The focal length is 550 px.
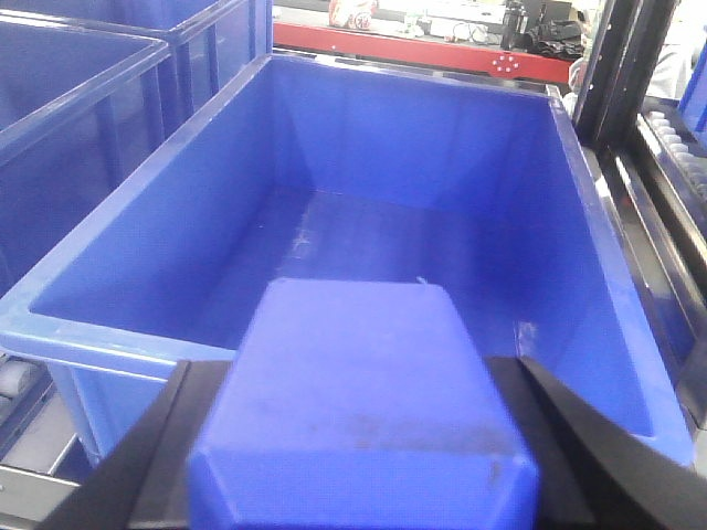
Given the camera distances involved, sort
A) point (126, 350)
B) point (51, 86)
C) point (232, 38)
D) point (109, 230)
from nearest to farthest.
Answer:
point (126, 350) < point (109, 230) < point (51, 86) < point (232, 38)

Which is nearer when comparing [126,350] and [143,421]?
[143,421]

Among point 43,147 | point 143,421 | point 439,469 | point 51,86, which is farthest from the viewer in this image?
point 51,86

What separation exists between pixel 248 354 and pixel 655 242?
0.76 m

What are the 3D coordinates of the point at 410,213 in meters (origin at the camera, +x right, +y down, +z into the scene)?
(0.075, -0.043, 0.708)

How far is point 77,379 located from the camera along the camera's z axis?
0.30 meters

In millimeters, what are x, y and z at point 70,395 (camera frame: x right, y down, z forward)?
(-160, 84, 312)

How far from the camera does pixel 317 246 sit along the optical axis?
0.63 metres

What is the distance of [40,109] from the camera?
477 mm

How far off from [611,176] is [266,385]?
92.9cm

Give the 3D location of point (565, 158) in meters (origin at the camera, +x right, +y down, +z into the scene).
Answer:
(0.196, -0.082, 0.508)

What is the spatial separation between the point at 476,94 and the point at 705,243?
13.26 inches

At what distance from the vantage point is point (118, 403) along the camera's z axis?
1.021ft

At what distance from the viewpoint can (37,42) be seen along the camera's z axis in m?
0.69

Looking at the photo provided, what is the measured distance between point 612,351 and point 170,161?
1.126 feet

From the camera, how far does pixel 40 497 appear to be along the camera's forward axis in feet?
1.15

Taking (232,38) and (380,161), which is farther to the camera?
(232,38)

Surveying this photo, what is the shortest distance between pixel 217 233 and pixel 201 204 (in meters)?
0.05

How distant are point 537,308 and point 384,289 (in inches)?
17.17

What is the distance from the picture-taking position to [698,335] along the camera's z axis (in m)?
0.57

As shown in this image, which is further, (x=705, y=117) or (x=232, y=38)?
(x=705, y=117)

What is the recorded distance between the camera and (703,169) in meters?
0.85

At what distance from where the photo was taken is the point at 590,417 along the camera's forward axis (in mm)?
86
